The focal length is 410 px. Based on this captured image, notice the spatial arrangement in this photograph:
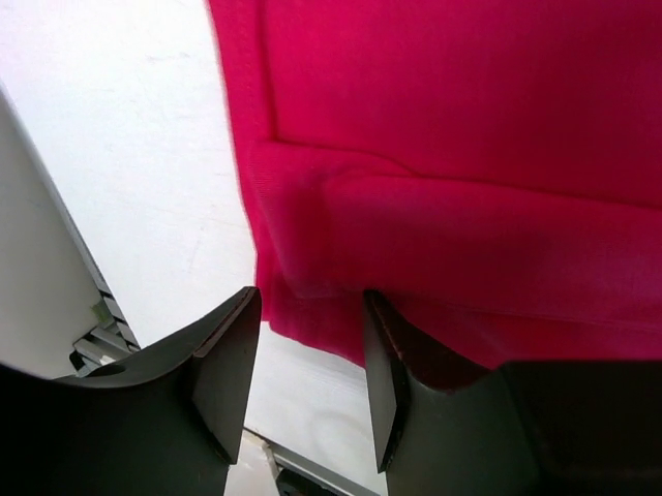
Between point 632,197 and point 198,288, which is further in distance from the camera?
point 198,288

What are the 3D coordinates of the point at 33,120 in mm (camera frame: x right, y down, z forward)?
(-153, -69, 212)

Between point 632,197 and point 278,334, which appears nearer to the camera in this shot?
point 632,197

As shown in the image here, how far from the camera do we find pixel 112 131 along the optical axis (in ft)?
0.594

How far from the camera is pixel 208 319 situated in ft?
0.360

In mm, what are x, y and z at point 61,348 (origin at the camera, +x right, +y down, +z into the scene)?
(-260, 96, 399)

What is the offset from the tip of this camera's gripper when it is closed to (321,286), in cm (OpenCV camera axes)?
(0.5, -0.4, 0.2)

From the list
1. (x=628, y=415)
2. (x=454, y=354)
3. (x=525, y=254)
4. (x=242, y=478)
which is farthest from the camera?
(x=242, y=478)

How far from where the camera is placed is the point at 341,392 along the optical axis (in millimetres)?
199

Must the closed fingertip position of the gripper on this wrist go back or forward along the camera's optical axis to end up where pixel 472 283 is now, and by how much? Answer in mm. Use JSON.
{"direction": "back", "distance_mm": 29}

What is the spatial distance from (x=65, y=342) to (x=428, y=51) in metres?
0.438

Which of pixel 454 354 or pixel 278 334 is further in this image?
pixel 278 334

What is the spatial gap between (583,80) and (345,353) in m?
0.126

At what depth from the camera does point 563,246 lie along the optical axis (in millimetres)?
101

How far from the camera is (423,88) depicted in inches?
4.01

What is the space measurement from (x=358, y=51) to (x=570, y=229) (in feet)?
0.229

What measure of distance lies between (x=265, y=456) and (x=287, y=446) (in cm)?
2.6

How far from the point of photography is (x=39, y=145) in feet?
0.730

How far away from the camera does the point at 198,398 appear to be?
0.084 metres

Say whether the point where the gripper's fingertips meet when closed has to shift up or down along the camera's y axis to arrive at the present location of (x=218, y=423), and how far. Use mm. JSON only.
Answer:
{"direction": "down", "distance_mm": 25}

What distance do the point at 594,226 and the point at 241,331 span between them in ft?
0.323

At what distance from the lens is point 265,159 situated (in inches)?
5.22

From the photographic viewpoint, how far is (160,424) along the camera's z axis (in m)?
0.066

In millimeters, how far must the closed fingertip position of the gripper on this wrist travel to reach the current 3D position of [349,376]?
60

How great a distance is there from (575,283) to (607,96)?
4.6 centimetres

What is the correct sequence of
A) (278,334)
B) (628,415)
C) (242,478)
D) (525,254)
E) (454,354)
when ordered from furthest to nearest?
(242,478) > (278,334) > (525,254) > (454,354) > (628,415)

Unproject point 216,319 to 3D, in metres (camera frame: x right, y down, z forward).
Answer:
(-0.029, 0.018, 0.110)
